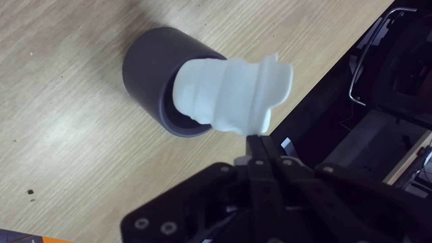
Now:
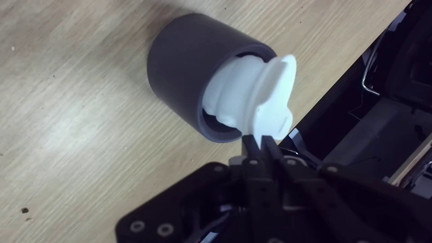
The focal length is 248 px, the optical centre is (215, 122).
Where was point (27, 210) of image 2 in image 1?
[32, 191]
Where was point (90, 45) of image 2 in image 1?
[92, 52]
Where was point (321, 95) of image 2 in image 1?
[297, 101]
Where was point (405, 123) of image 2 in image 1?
[394, 133]
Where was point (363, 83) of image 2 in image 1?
[350, 94]
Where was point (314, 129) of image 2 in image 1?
[306, 139]
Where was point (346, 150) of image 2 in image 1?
[338, 160]
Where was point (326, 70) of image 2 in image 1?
[301, 79]
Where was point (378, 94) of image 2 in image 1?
[365, 105]
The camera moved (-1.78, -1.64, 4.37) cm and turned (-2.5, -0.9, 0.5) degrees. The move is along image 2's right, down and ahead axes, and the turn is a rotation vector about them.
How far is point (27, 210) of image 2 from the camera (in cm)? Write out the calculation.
Match in image 1: (32, 191)
Lens distortion: small
Corrected for the turn = (32, 191) rotated by (2.5, 0.9, -0.5) degrees = (40, 180)
Disparity in y = 180 - 210 = -30 px
Pixels from centre = 180 - 122 = 58 px
Depth = (focal length · move down - pixels from centre · move ahead) / disparity = (248 · (-1.64) - 58 · 4.37) / (-30) = (-406.72 - 253.46) / (-30) = -660.18 / (-30) = 22.0 cm
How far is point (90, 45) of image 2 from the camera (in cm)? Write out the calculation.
Match in image 1: (92, 52)
Lens distortion: small
Corrected for the turn = (92, 52) rotated by (2.5, 0.9, -0.5) degrees = (95, 42)
Disparity in x = 95 - 90 = 5 px, too small to triangulate
Depth ≈ 19.0 cm
